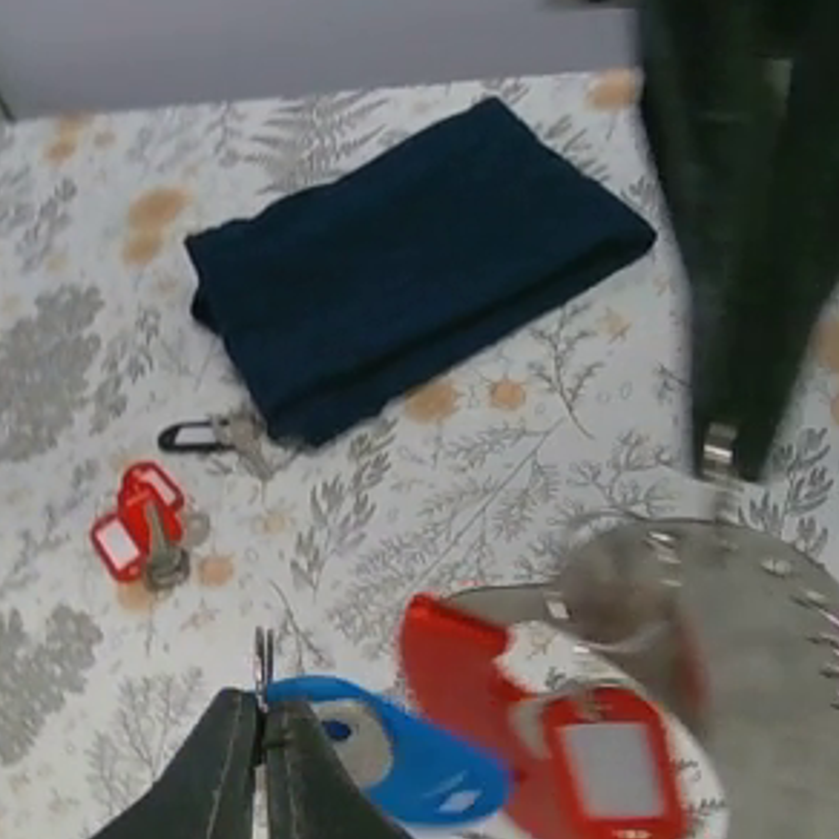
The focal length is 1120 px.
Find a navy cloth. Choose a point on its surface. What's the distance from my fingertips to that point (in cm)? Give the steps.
Where the fingertips would meet: pixel (245, 718), depth ≈ 14.9 cm
Navy cloth: pixel (366, 283), depth ≈ 61.5 cm
Ahead = object depth - fingertip depth = 61.5 - 14.9 = 46.6 cm
Right of the fingertips ≈ 5.4 cm
Down from the fingertips ≈ -18.1 cm
Straight-line distance = √(ahead² + right² + down²) = √(46.6² + 5.4² + (-18.1)²) = 50.3 cm
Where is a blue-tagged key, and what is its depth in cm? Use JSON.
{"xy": [412, 765], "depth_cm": 16.2}
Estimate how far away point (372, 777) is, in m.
0.16
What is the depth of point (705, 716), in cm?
18.1
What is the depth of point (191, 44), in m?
0.84
